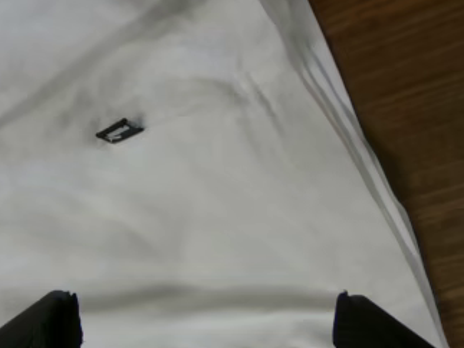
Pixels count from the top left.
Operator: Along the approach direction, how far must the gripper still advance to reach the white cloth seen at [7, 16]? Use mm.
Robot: 149 millimeters.
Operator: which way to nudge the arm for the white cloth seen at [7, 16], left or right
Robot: Left.
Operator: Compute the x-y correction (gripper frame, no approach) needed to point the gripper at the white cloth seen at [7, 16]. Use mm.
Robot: Left by 94 millimeters, up by 35 millimeters.
